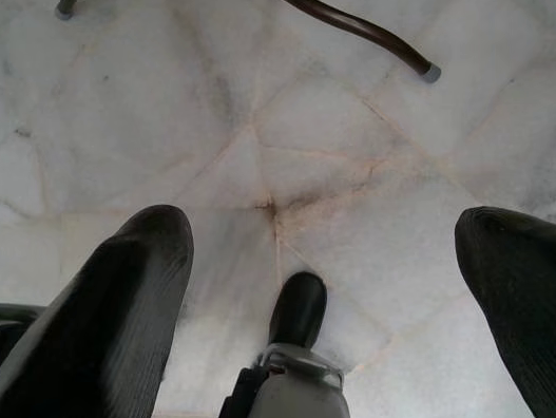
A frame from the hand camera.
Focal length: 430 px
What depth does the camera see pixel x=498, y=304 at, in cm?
Estimated at 8.6 cm.
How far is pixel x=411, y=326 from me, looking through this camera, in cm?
Roughly 63.5 cm.
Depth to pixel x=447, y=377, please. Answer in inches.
The depth is 24.6 in.
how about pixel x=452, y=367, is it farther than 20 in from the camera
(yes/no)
yes
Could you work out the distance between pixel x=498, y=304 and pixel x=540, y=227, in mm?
Roughly 17 mm.
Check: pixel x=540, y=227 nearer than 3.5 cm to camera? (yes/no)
no
